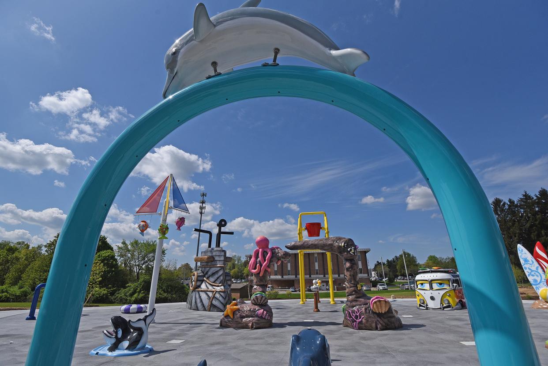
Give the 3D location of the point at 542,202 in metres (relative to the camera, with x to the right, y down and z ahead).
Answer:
(32.91, 2.41, 33.00)

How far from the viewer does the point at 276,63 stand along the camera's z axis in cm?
288

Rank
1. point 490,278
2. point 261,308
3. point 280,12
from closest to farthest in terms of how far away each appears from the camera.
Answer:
point 490,278 < point 280,12 < point 261,308

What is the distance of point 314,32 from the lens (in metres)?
3.10

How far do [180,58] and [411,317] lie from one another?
9737 millimetres

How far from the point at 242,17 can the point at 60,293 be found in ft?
10.7

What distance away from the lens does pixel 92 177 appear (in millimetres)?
2639

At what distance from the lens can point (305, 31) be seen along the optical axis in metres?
3.08

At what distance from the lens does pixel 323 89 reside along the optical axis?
2752 mm

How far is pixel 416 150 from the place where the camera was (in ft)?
7.60

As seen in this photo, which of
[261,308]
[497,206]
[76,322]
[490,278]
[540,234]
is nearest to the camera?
[490,278]

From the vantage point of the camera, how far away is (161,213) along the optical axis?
1048cm

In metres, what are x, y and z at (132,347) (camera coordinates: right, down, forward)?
(-2.63, 3.05, 5.01)

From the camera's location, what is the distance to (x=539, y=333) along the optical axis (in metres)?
5.80

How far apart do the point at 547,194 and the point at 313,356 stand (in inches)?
1795

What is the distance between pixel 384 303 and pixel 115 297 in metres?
21.6

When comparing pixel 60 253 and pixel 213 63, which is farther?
pixel 213 63

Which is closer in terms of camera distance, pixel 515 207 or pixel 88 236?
pixel 88 236

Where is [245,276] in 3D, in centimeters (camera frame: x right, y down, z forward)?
(-613, 2009, 5797)

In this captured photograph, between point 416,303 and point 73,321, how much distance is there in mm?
15518

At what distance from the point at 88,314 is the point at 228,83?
1330 cm

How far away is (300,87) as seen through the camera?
284 centimetres
